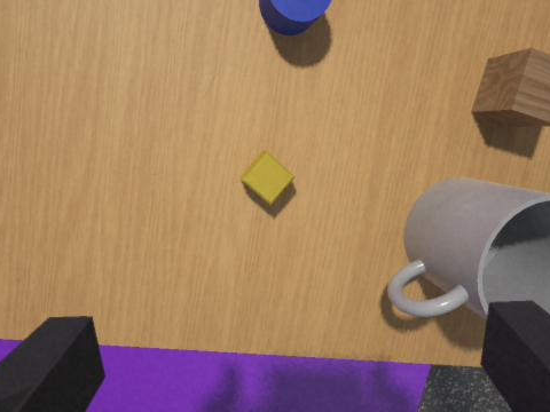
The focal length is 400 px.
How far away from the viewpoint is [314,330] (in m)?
0.307

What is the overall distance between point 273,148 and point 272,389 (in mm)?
186

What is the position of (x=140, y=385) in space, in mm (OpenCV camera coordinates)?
(-97, 130, 295)

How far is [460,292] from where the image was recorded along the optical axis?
234 millimetres

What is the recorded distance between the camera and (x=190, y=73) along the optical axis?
0.851 ft

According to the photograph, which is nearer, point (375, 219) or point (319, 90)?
point (319, 90)

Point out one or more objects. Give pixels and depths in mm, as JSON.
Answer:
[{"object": "block", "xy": [267, 176], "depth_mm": 255}, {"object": "mug", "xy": [519, 259], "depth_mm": 293}]

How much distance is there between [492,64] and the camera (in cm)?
28.3

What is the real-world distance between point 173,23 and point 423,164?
0.646ft

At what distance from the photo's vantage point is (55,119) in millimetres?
252

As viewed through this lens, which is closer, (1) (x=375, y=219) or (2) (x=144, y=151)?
(2) (x=144, y=151)

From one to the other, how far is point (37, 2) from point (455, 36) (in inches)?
10.64

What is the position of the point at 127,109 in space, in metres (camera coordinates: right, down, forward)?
(-0.093, -0.061, 0.258)

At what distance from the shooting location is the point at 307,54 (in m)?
0.269

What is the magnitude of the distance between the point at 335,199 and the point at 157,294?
142 millimetres

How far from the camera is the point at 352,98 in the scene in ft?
0.915

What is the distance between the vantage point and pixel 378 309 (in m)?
0.313
